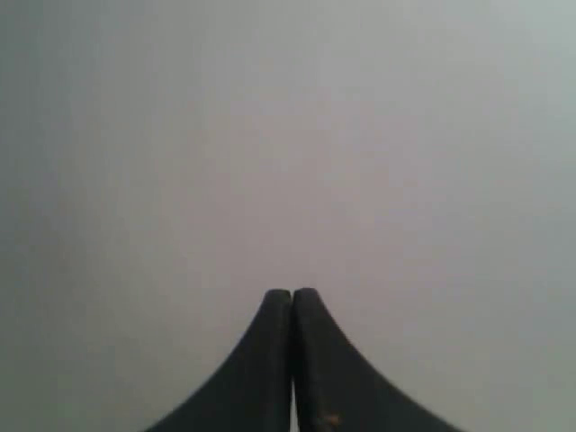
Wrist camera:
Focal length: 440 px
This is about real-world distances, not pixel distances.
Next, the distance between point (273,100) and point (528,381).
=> About 29.8cm apart.
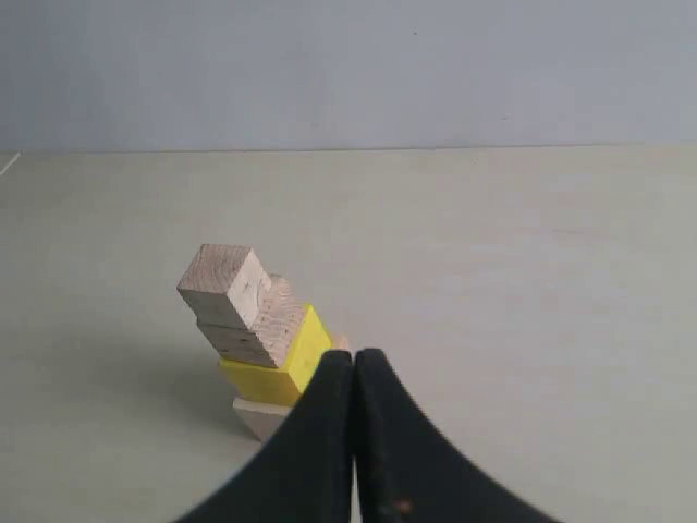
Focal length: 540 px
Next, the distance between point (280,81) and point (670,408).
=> About 55.5cm apart.
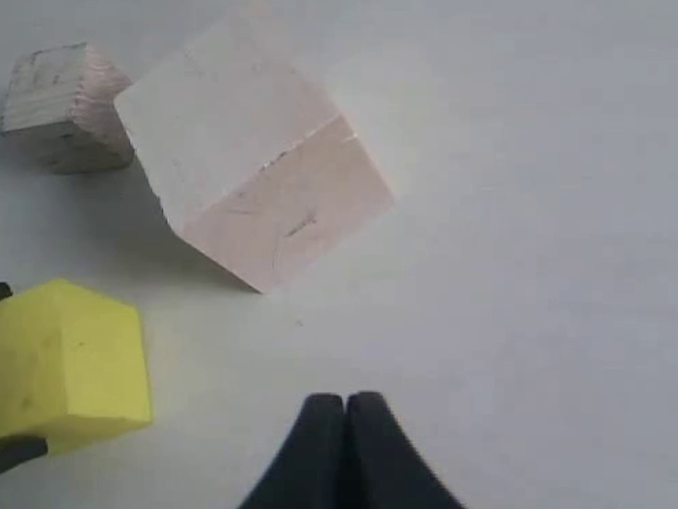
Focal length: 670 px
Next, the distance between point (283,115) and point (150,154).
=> About 5.5cm apart.
